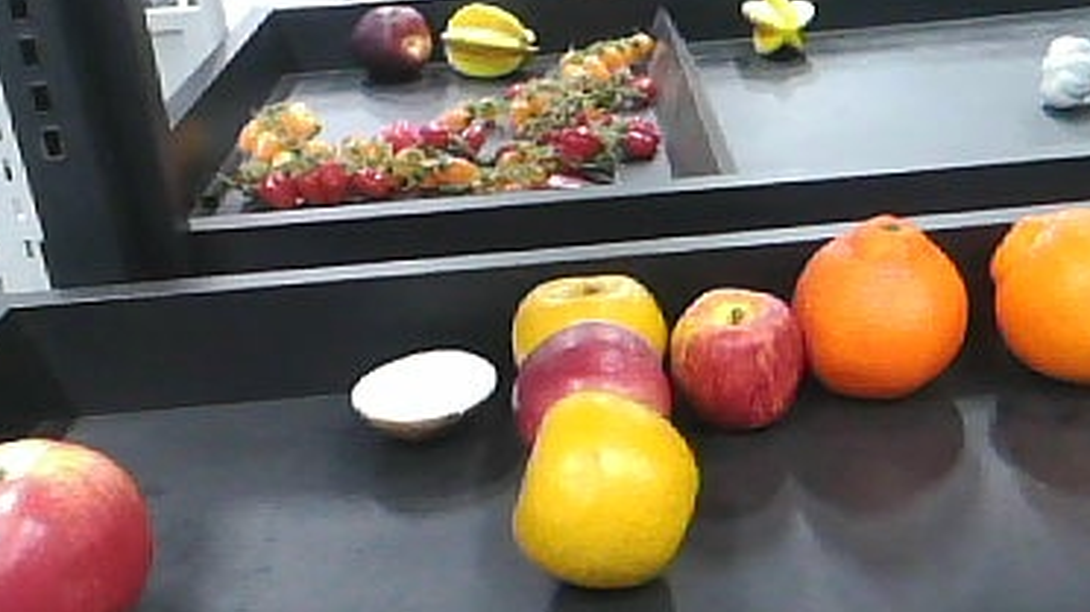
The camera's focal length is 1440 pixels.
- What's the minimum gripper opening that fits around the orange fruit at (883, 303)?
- 8.8 centimeters.
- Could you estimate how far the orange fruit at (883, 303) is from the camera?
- 72.9 centimeters.
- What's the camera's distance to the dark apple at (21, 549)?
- 54.6 centimeters.
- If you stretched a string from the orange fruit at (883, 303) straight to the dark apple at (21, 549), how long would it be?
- 40.9 centimeters.
